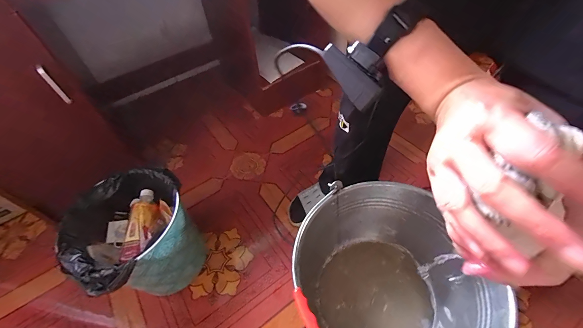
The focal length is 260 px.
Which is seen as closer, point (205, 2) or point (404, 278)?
point (404, 278)

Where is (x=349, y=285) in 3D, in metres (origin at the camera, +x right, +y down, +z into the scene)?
(0.134, 0.280, 0.605)

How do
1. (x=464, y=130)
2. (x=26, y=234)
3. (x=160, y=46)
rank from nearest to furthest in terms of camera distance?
1. (x=464, y=130)
2. (x=26, y=234)
3. (x=160, y=46)

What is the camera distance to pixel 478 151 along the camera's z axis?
167 mm

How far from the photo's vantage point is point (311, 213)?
48.8 cm

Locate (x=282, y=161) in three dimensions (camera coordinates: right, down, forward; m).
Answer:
(-0.033, -0.008, 0.969)

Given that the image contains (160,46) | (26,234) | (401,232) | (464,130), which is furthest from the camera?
(160,46)

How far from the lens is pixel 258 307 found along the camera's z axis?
2.187 ft

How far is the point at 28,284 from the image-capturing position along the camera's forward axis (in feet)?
2.359

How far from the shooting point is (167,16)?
1257mm

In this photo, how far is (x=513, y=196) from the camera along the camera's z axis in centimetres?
14.6

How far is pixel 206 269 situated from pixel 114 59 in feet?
3.219

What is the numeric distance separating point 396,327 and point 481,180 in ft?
1.687

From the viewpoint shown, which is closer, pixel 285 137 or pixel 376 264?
pixel 376 264

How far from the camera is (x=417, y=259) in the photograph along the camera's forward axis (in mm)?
596

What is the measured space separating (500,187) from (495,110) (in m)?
0.050

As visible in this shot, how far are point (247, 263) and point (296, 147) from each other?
1.524 feet

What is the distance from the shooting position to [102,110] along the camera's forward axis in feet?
3.367

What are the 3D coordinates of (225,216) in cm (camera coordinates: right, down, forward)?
(-21.0, 16.7, 82.7)

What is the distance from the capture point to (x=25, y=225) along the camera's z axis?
0.849m

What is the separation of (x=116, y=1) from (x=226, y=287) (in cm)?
116.8

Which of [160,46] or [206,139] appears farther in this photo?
[160,46]

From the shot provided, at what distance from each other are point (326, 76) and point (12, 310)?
130.1cm
